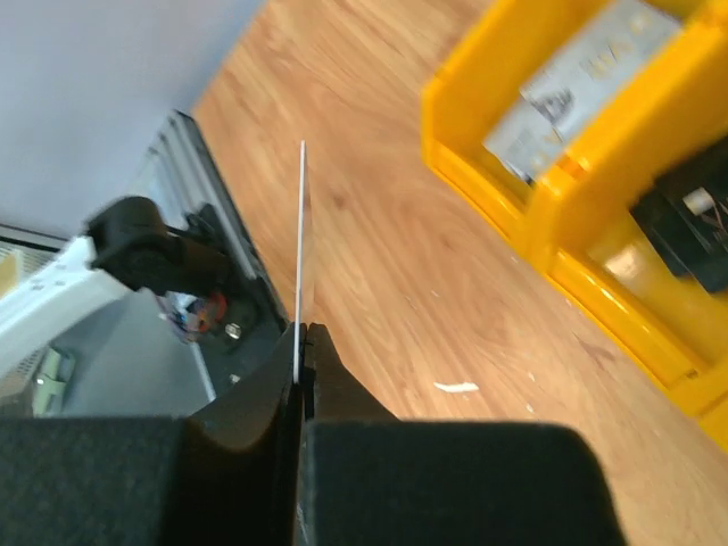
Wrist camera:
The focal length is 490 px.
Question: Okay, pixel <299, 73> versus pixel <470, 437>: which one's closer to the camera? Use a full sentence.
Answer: Comparing pixel <299, 73> and pixel <470, 437>, the smaller distance from the camera belongs to pixel <470, 437>.

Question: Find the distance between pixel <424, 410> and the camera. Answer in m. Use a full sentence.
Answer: From the viewpoint of this photo, pixel <424, 410> is 0.378 metres away.

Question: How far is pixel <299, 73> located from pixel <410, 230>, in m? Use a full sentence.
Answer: The distance of pixel <299, 73> from pixel <410, 230> is about 0.263 metres.

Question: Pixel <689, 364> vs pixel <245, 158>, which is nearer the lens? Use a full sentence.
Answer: Looking at pixel <689, 364> and pixel <245, 158>, what sits nearer the lens is pixel <689, 364>.

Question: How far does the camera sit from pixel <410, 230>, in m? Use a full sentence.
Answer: From the look of it, pixel <410, 230> is 0.419 metres from the camera.

